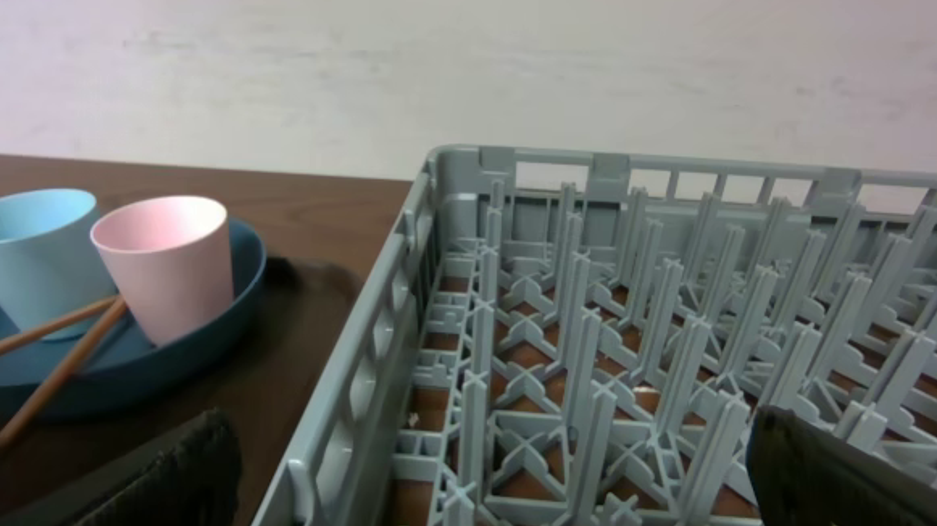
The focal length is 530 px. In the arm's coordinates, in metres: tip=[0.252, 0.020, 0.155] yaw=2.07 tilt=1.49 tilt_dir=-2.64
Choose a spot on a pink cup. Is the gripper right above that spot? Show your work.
Pink cup: at (166, 263)
Going straight down, the gripper lands: below the image
Offset right in the image ≈ -0.180 m
Offset up in the image ≈ 0.189 m
Image right, in the arm's axes = (cos(yaw), sin(yaw)) = (cos(2.07), sin(2.07)) = (-0.479, 0.878)
Image up, in the arm's axes = (-sin(yaw), cos(yaw)) = (-0.878, -0.479)
Move = offset right × image right + offset up × image up = -0.180 × (-0.479, 0.878) + 0.189 × (-0.878, -0.479) = (-0.080, -0.249) m
New position = tip + move = (0.252, 0.020) + (-0.080, -0.249) = (0.172, -0.229) m
Length of the move = √((-0.080)² + (-0.249)²) = 0.262 m
Lined up (within 0.02 m)? 0.262 ≥ 0.02, so no
